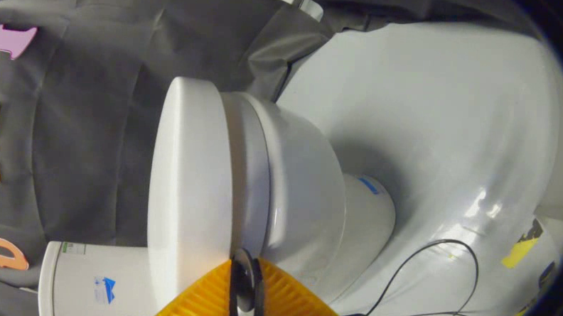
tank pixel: column 84, row 296
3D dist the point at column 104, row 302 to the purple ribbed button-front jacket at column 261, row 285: no purple ribbed button-front jacket visible
